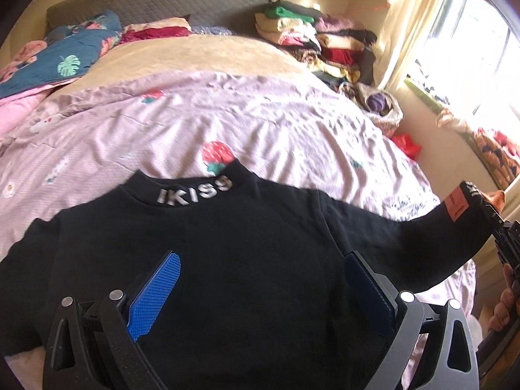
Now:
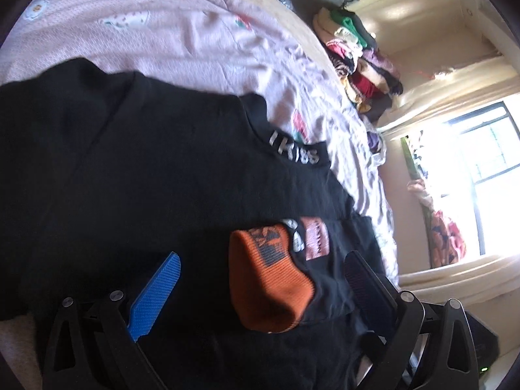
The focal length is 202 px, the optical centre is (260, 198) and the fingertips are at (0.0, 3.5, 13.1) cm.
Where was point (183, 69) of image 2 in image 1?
[95, 183]
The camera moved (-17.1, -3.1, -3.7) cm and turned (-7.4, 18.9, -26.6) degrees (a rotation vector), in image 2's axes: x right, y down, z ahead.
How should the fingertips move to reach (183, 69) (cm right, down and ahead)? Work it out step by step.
Same point in image 1: (95, 183)
Lens distortion: too large to triangulate
Depth: about 15.5 cm
Right of the camera: about -7.4 cm
Down from the camera: about -12.5 cm
Offset = (right, down, depth) - fingertips = (-7.4, -12.5, 15.5) - (0.0, 3.5, 13.1) = (-7.4, -16.0, 2.4) cm
Would closing now pinch that exact spot? no
